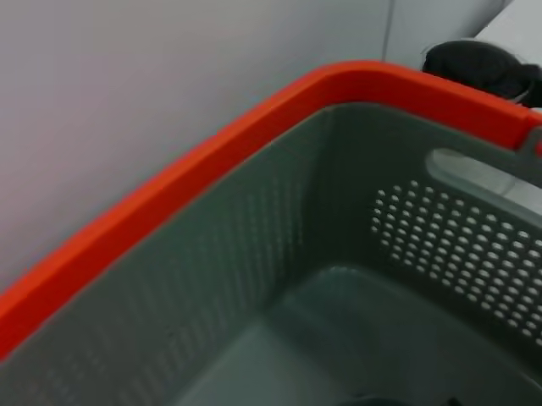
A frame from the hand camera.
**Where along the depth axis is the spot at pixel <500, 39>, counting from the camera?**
0.653 m

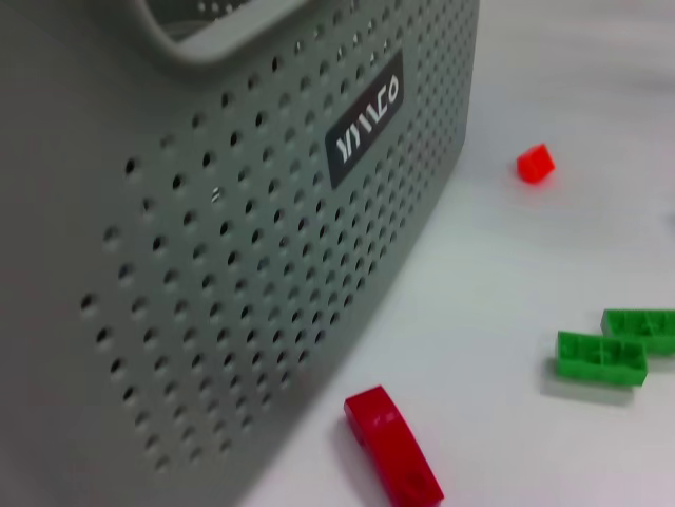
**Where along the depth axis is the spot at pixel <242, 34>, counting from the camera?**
0.134 m

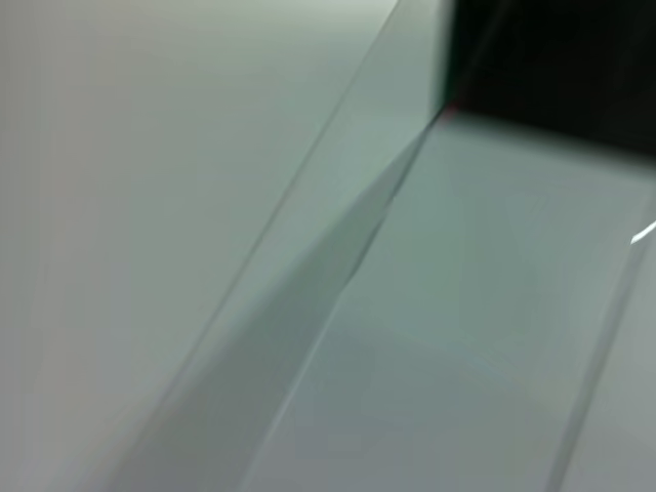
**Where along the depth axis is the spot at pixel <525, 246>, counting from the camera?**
1.020 m

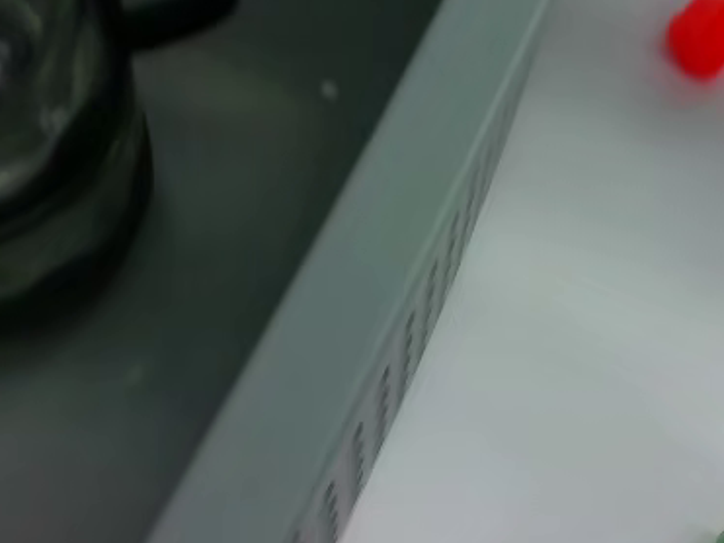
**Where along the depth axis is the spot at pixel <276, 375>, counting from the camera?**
0.107 m

